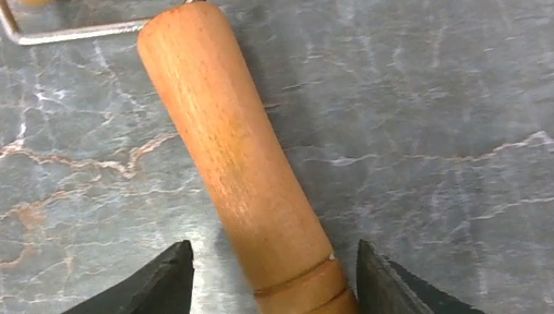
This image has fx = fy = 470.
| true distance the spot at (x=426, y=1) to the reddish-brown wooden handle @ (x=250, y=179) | 3.2 in. |
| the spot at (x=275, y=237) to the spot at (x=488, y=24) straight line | 3.8 in. |
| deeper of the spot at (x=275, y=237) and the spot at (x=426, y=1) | The spot at (x=426, y=1). |
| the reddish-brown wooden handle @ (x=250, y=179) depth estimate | 5.4 in. |
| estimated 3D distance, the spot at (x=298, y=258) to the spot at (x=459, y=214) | 2.2 in. |
